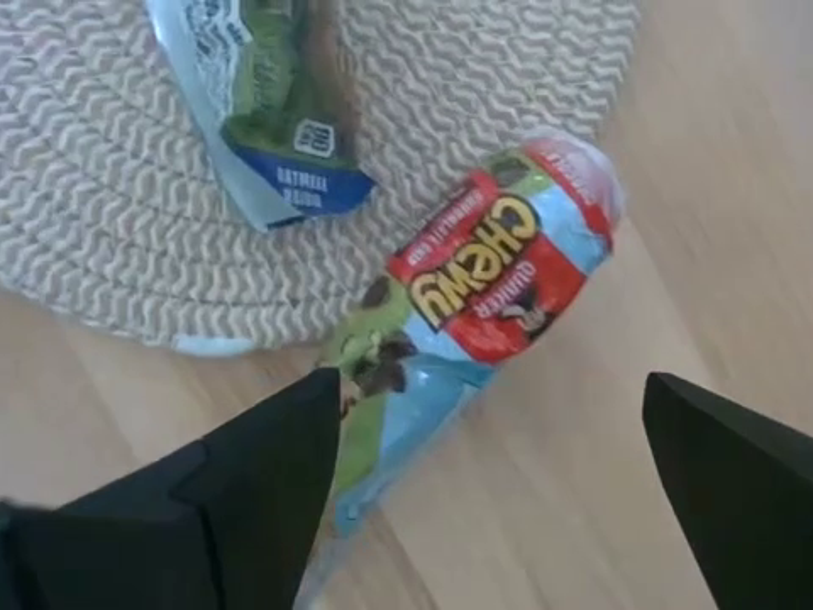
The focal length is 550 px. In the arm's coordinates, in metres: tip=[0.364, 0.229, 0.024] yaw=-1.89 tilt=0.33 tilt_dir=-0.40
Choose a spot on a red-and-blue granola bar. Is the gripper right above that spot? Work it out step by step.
Red-and-blue granola bar: at (478, 288)
Where the gripper would land: (484, 380)
Error right in the image ≈ -0.004 m
Error up in the image ≈ 0.022 m
Image right, in the arm's axes = (cos(yaw), sin(yaw)) = (cos(-1.89), sin(-1.89)) = (-0.314, -0.949)
Image up, in the arm's axes = (-sin(yaw), cos(yaw)) = (0.949, -0.314)
Move = error right × image right + error up × image up = -0.004 × (-0.314, -0.949) + 0.022 × (0.949, -0.314) = (0.022, -0.003) m
Goal = tip + move = (0.364, 0.229) + (0.022, -0.003) = (0.386, 0.226) m
Length of the move = √(0.022² + (-0.003)²) = 0.022 m
Lined up (within 0.02 m)? 0.022 ≥ 0.02, so no
